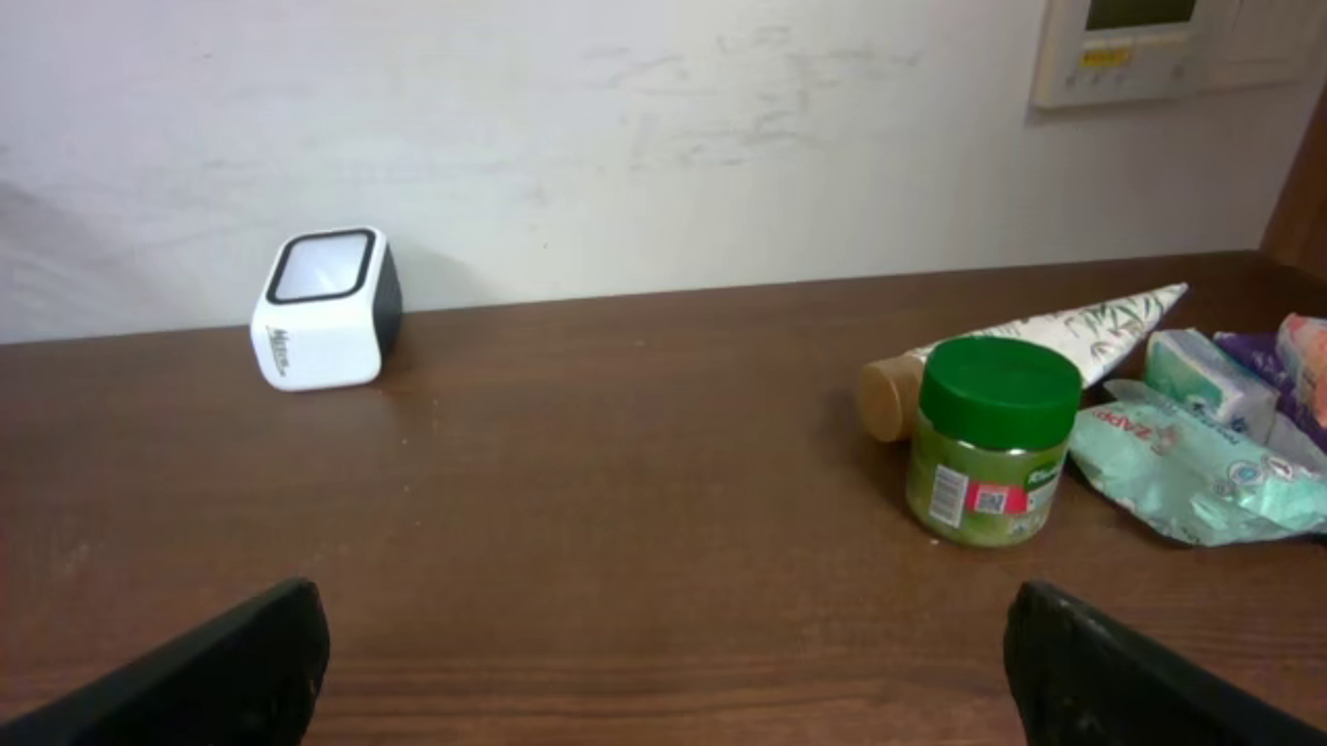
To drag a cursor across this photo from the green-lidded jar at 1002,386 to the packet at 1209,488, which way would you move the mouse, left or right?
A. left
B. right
B. right
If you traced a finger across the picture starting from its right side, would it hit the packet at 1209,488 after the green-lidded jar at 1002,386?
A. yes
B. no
B. no
